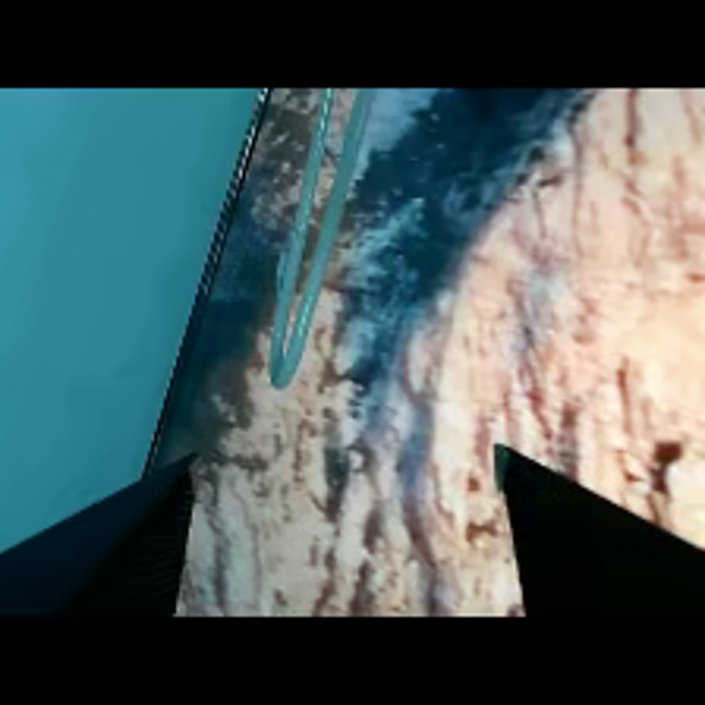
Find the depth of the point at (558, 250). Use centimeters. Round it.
30 centimeters
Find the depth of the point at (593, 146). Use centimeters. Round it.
30 centimeters
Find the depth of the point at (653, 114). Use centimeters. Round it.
29 centimeters
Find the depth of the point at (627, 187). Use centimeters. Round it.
29 centimeters
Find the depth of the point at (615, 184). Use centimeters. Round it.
29 centimeters
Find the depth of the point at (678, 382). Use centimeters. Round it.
27 centimeters
